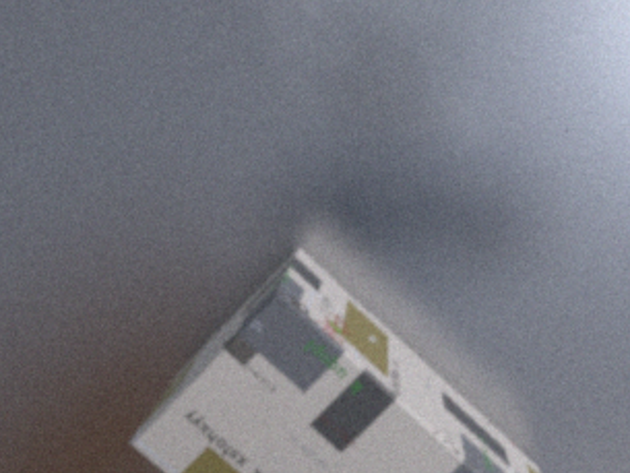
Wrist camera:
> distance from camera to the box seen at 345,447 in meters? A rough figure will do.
0.17 m
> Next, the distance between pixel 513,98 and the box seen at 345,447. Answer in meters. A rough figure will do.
0.10 m
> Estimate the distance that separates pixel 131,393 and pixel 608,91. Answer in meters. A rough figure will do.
0.16 m
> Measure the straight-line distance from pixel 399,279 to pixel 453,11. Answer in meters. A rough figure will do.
0.07 m
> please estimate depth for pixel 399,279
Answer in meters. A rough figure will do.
0.20 m
